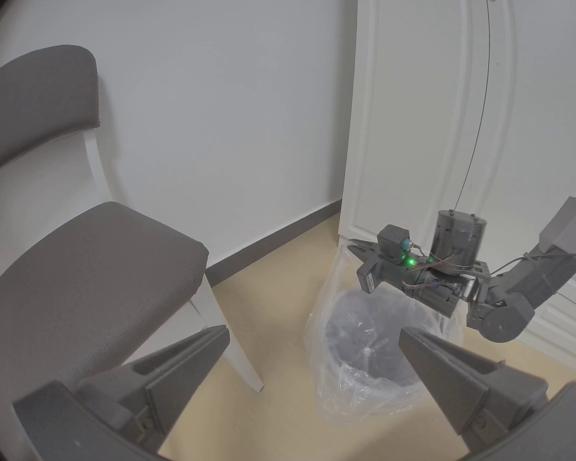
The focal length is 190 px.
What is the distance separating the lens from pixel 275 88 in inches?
21.55

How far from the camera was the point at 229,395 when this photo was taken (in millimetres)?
372

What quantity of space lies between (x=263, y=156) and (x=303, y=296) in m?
0.512

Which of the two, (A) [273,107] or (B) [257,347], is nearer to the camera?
(B) [257,347]

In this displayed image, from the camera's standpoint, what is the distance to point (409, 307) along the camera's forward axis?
12.68 inches

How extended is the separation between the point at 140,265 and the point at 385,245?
27.2cm

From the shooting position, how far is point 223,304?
62.4 cm

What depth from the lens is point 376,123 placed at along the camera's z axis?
0.500m

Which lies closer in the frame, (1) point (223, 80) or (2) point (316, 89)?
(1) point (223, 80)

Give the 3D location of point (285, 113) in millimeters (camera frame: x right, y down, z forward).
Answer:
(-18, -423, 619)

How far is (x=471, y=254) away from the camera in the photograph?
0.469 ft

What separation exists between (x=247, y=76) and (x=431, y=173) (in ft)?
1.999

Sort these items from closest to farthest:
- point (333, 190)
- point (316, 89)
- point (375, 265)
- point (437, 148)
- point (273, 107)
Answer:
point (375, 265)
point (437, 148)
point (273, 107)
point (316, 89)
point (333, 190)

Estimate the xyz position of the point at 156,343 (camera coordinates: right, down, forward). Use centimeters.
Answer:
(-12.2, 9.9, 13.6)

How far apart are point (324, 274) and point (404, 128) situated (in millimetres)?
587

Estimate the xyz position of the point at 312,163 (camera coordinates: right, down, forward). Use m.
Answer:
(0.108, -0.306, 0.830)

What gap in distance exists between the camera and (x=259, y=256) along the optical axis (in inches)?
31.97

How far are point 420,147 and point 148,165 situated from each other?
0.726m

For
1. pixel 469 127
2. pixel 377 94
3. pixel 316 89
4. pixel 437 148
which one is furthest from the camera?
pixel 316 89

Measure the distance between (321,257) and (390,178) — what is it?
1.439 feet

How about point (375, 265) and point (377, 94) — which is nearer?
point (375, 265)

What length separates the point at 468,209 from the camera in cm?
38.0

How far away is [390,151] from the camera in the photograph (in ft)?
1.660
